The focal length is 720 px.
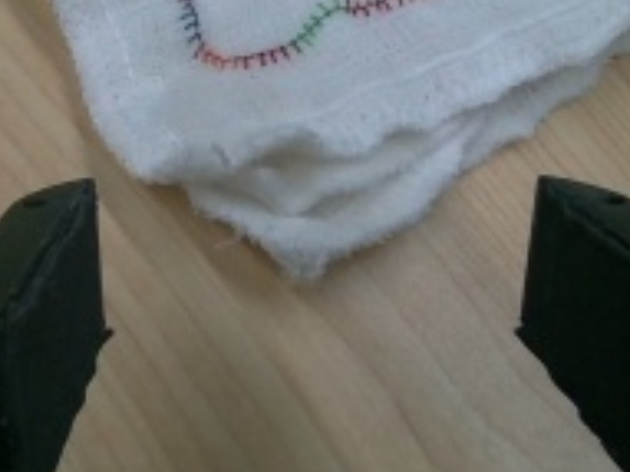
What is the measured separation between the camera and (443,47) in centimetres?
16.3

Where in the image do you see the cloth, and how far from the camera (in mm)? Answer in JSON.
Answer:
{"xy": [347, 11], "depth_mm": 157}

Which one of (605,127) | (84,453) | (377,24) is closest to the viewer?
(84,453)

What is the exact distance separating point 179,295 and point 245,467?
0.118 ft

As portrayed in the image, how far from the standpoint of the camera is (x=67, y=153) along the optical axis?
15.2cm

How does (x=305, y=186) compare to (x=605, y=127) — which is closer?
(x=305, y=186)

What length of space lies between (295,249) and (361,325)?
0.89 inches

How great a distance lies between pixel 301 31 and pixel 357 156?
0.098ft

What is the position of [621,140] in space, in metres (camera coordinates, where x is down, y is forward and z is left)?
(-0.025, 0.186, -0.077)

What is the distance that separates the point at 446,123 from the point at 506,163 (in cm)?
2.1

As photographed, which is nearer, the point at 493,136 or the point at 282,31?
the point at 282,31

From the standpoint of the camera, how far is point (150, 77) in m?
0.146

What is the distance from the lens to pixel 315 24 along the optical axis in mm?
155

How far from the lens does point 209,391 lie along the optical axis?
0.144 meters

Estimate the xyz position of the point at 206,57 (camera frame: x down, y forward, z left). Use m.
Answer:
(-0.038, 0.149, 0.023)

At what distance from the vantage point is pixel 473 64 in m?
0.165

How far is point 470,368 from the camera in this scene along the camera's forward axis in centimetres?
15.8

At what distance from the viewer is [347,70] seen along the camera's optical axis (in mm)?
155
